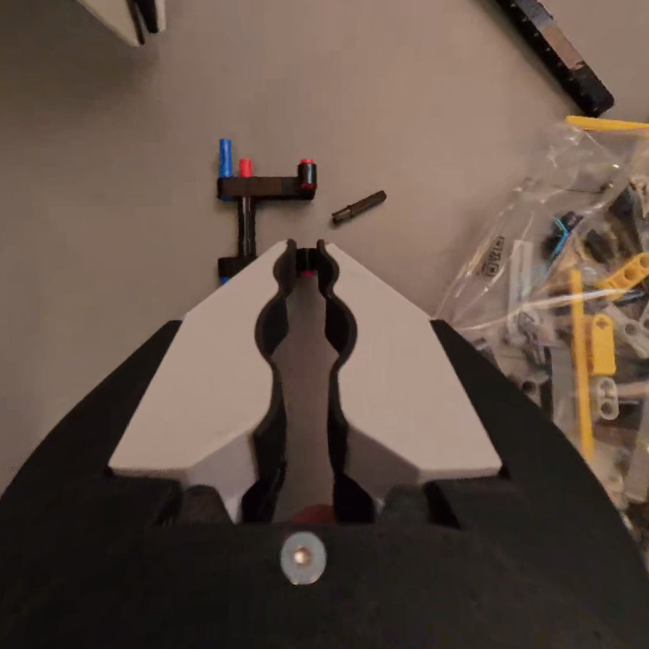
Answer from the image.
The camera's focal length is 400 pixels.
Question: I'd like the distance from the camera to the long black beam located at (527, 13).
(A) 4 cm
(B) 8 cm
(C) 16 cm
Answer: C

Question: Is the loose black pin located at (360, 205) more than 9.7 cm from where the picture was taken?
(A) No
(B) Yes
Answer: B

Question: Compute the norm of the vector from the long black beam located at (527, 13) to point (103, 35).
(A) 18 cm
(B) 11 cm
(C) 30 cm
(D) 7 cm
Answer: A

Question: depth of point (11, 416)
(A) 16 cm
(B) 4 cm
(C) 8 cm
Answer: A

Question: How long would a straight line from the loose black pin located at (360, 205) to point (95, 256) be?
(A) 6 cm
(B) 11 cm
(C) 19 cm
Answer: B

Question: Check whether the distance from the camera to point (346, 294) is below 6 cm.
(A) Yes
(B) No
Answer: B

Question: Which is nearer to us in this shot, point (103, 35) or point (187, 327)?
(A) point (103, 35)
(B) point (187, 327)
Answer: B

